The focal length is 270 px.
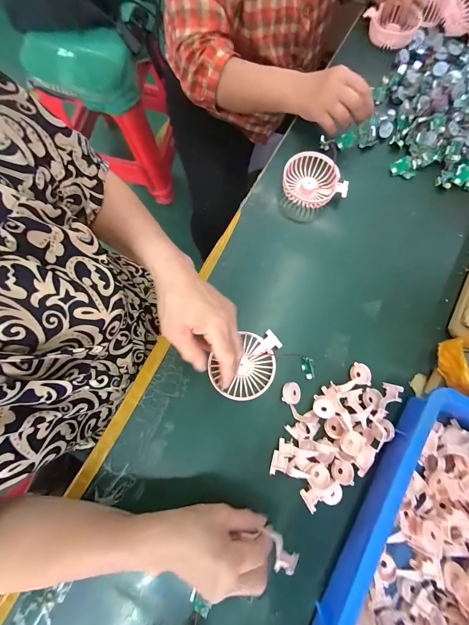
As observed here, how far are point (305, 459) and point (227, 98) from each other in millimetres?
612

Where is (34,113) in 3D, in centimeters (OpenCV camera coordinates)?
(-15.7, -15.8, 22.3)

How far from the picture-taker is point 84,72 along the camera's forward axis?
752mm

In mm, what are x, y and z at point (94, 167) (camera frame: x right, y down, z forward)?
(-149, -157, 300)

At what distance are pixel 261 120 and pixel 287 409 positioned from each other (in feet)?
2.311

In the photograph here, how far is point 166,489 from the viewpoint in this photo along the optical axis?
36.5cm

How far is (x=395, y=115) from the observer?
0.451 metres

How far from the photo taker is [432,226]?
0.431 meters

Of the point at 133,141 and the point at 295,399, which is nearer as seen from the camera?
the point at 295,399

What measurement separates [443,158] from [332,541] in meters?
0.611

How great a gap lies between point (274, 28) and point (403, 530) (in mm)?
860

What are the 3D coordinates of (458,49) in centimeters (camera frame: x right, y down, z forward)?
(42.1, -49.2, 47.0)

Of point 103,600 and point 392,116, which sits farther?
point 392,116

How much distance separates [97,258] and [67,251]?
0.115 feet

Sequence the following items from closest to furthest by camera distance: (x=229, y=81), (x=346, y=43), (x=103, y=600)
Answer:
1. (x=103, y=600)
2. (x=229, y=81)
3. (x=346, y=43)

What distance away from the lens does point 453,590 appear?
298mm

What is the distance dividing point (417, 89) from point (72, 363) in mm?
688

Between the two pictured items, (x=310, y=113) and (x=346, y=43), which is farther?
(x=346, y=43)

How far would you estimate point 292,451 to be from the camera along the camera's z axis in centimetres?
36.0

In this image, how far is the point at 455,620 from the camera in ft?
0.992

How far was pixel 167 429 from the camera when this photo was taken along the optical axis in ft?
1.268

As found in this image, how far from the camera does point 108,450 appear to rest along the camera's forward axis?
0.374 metres

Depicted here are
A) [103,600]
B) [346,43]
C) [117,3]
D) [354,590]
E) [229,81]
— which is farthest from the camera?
[117,3]
